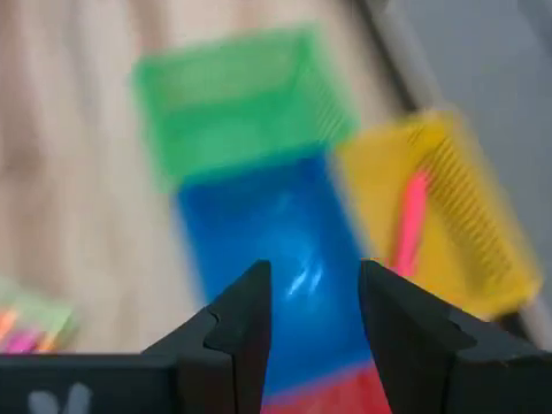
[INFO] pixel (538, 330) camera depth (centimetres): 30
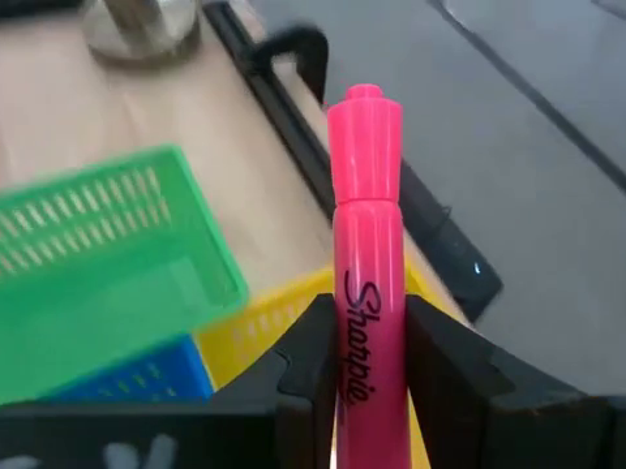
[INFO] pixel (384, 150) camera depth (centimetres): 10
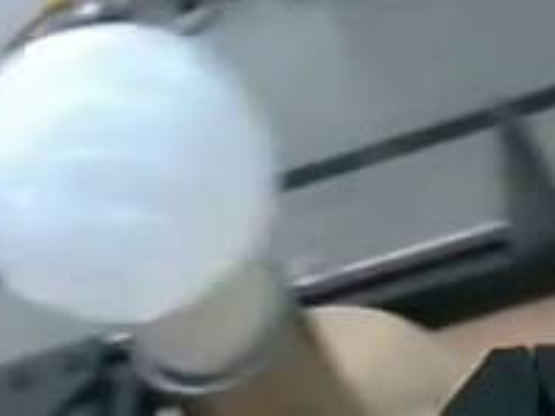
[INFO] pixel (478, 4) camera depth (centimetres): 225
